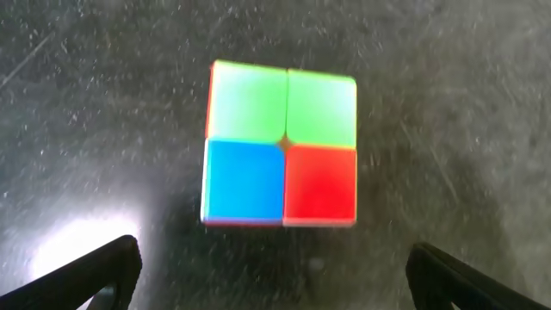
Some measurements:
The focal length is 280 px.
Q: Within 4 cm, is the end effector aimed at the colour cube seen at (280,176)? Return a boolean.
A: true
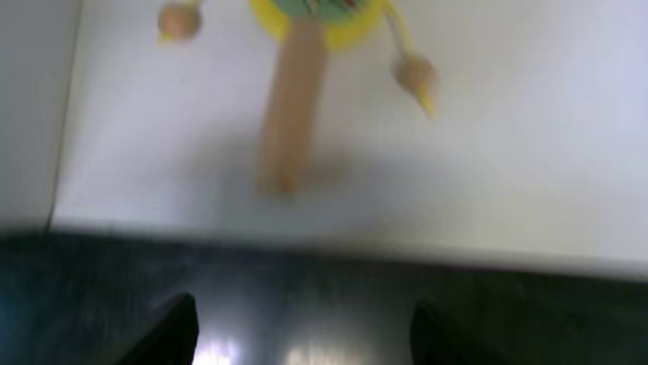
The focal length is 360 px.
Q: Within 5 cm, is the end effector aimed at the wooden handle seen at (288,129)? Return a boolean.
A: true
